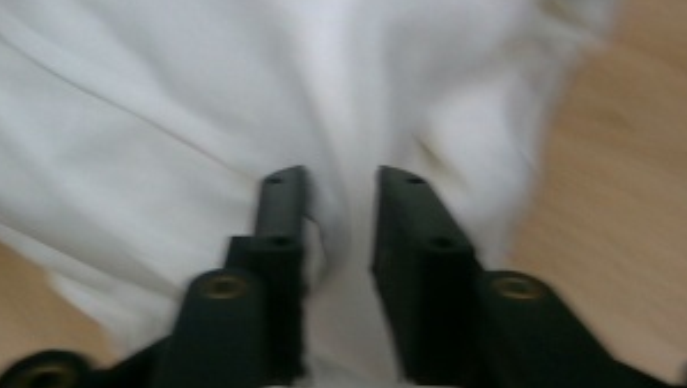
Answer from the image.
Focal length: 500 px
**In this photo, does the surface at 472,347 lie less than 0.1 metres from the point the shot was taken from? Answer yes or no.**
yes

**I'm trying to tell which is farther from the camera, the surface at 428,290 or the surface at 481,65.**
The surface at 481,65, I'd say.

**The surface at 626,63: more than 0.2 metres from the lens or not? Answer yes or no.**
yes

**Between the surface at 49,311 and the surface at 665,143, which is further from where the shot was taken?**
The surface at 665,143 sits farther back.

